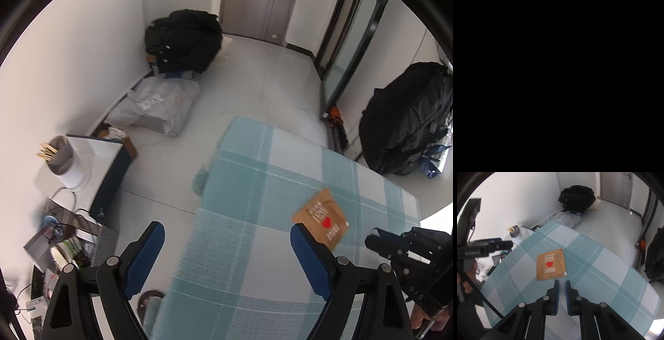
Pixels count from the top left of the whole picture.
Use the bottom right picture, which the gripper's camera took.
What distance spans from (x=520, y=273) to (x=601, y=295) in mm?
179

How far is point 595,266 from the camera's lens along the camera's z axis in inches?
5.93

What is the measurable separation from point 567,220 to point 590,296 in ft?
2.667

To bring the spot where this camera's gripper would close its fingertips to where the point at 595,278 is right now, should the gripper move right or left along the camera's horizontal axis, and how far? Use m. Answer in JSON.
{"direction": "right", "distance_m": 0.061}

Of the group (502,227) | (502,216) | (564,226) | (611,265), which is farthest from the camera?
(502,227)

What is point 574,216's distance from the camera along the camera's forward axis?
0.843 meters

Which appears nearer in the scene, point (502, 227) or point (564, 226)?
point (564, 226)

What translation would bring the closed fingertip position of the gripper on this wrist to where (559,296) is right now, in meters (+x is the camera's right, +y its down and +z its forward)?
(-0.007, 0.026, 0.005)

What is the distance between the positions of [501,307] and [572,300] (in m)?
0.192

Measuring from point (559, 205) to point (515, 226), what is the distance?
0.708 m

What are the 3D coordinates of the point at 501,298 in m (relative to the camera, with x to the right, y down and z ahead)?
(-0.157, 0.093, 0.144)

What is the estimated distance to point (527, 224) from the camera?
815 millimetres

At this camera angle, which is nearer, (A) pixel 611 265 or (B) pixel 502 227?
(A) pixel 611 265

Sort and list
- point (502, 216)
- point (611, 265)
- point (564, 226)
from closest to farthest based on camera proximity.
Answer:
point (611, 265)
point (564, 226)
point (502, 216)

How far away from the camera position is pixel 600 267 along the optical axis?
147 millimetres

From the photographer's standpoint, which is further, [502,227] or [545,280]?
[502,227]

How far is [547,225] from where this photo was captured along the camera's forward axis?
246mm

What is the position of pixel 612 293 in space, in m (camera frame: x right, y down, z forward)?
(0.092, 0.059, 0.117)

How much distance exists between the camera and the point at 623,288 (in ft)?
0.380

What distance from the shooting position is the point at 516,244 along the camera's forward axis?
2.287 feet

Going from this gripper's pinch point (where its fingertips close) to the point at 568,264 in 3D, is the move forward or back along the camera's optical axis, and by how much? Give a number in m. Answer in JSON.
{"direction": "forward", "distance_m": 0.033}

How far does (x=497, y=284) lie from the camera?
0.541 ft

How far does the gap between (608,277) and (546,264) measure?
130 millimetres

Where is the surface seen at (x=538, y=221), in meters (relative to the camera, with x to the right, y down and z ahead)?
(-0.307, -0.522, 0.905)

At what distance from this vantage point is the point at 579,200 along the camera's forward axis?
0.691 metres

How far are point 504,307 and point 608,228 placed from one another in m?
1.144

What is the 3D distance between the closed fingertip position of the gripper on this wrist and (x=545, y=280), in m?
0.044
